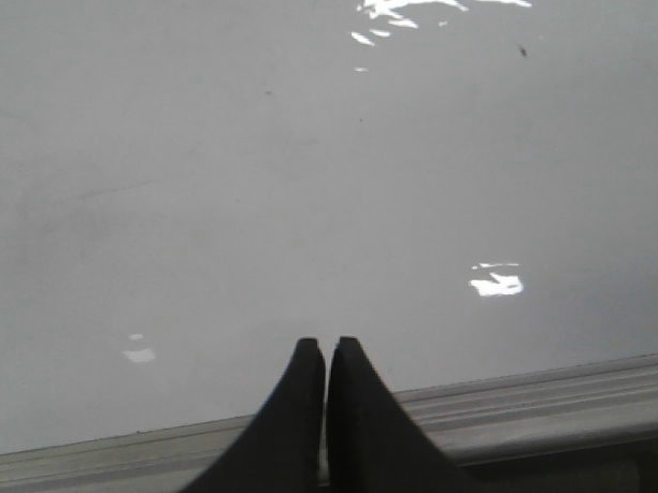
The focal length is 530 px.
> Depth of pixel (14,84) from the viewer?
The depth of pixel (14,84) is 16.7 centimetres.
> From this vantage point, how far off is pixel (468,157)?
Relative to the camera, pixel (468,157) sits at a depth of 15.0 centimetres.
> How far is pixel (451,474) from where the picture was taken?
The range from the camera to pixel (451,474) is 7.0 centimetres.
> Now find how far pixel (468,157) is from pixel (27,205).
Between pixel (27,205) and pixel (468,157), the distance is 13.3 centimetres.
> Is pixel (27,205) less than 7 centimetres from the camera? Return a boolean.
false
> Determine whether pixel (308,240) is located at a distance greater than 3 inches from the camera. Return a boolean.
true
